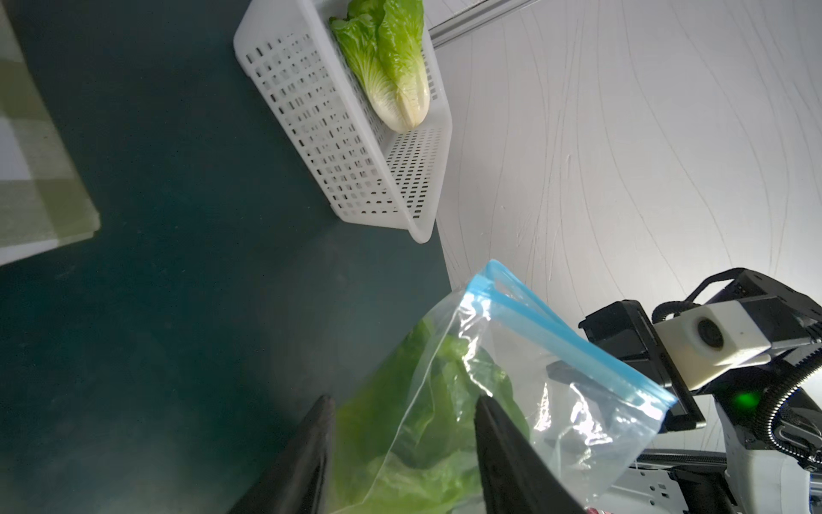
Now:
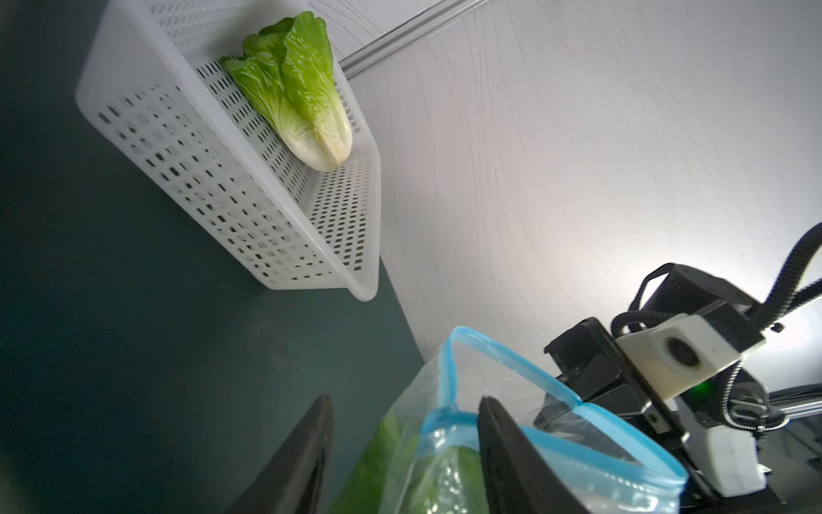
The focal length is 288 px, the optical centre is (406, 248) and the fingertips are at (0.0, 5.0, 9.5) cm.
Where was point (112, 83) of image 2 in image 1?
[261, 29]
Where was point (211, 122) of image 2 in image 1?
[327, 65]
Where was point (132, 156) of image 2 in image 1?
[262, 91]
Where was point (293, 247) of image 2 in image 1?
[368, 183]
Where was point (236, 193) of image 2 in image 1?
[333, 128]
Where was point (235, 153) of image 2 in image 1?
[340, 93]
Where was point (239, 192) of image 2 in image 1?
[335, 128]
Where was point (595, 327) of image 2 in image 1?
[634, 307]
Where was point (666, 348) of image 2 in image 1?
[695, 329]
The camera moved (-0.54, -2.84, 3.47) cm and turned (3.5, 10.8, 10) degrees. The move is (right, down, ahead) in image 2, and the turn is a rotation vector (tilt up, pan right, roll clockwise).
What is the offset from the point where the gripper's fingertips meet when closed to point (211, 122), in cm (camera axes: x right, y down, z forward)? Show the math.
Same point in image 1: (327, 65)
Lens distortion: small, but non-square pixels can throw off triangulation
Estimated depth ≈ 14.8 cm
Right of the camera ≈ -10.1 cm
Down from the camera ≈ -6.1 cm
Offset = (right, down, depth) - fingertips = (-10.1, -6.1, 14.8) - (0.0, 5.0, 9.5) = (-10.1, -11.1, 5.3) cm
If I closed now, would that point be between the fingertips? no
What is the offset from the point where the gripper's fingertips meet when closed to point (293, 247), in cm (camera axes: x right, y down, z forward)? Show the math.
Same point in image 1: (368, 183)
Lens distortion: small, but non-square pixels can throw off triangulation
Estimated depth ≈ 22.0 cm
Right of the camera = (x - centre x) * depth / focal length = (293 - 406) * 22.0 / 288 = -8.6 cm
Down from the camera = (y - centre y) * depth / focal length = (247 - 248) * 22.0 / 288 = -0.1 cm
Offset = (right, down, depth) - fingertips = (-8.6, -0.1, 22.0) - (0.0, 5.0, 9.5) = (-8.6, -5.1, 12.5) cm
If I closed now, would that point be between the fingertips? no
